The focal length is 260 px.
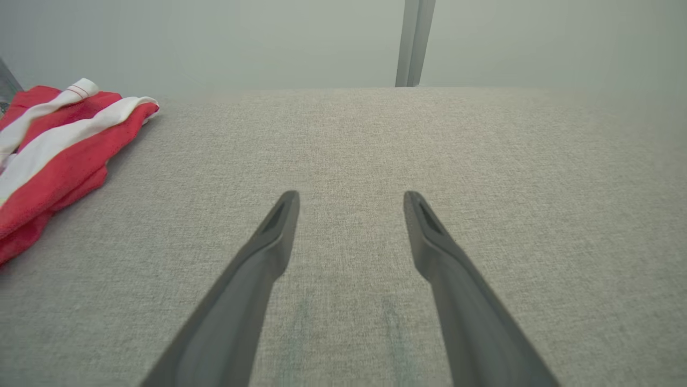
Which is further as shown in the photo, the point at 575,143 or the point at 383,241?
the point at 575,143

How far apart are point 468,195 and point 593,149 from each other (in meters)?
0.164

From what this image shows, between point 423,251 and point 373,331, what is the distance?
7.5 centimetres

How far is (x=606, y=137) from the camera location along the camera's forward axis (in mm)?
269

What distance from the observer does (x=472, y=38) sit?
59.9 cm

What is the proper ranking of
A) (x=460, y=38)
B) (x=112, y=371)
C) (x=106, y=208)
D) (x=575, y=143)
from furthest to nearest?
(x=460, y=38), (x=575, y=143), (x=106, y=208), (x=112, y=371)

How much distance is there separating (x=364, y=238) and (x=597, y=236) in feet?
0.542

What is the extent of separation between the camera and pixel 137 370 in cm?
12.3

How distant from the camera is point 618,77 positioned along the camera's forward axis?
0.694m

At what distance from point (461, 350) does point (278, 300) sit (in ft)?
0.359

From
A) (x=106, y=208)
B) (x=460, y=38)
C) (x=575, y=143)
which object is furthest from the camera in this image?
(x=460, y=38)

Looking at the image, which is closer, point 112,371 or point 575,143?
point 112,371

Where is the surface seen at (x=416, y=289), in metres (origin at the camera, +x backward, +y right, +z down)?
(-0.152, 0.043, 0.060)

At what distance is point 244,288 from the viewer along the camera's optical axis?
0.226ft

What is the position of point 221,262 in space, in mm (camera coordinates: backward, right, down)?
(-162, -75, 48)

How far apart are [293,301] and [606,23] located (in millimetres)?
918

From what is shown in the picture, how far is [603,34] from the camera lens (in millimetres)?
607

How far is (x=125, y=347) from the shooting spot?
0.424ft

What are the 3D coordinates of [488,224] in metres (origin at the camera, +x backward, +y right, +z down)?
(-0.184, 0.103, 0.027)

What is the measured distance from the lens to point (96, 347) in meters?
0.128

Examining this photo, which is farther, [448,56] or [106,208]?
[448,56]

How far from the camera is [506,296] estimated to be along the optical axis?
149mm

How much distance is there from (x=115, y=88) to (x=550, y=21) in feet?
3.358
